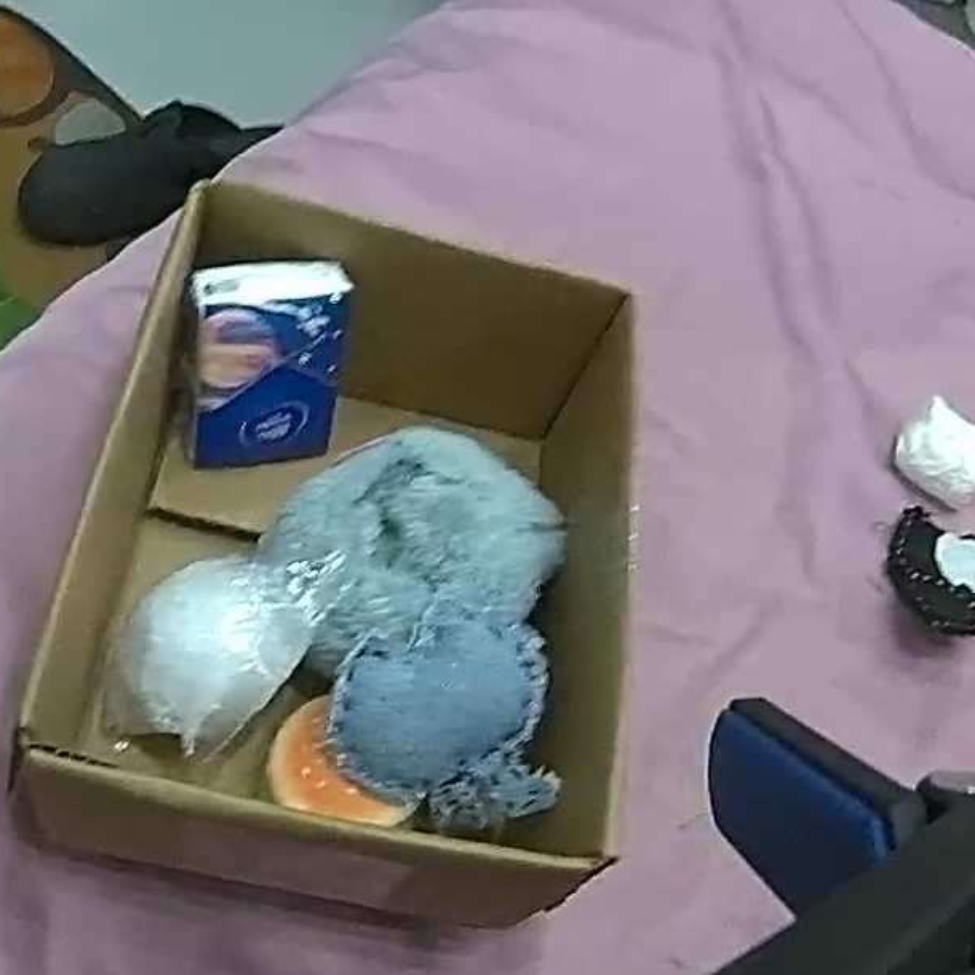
The blue rectangular tissue pack seen at (270, 322) is the target; the vertical direction the fluffy grey-blue plush toy seen at (421, 517) needs to travel in the image is up.
direction to move the fluffy grey-blue plush toy seen at (421, 517) to reach the blue rectangular tissue pack seen at (270, 322), left or right: left
Looking at the image, the brown cardboard box seen at (501, 350) is positioned relative to the fluffy grey-blue plush toy seen at (421, 517) in this vertical direction: up.
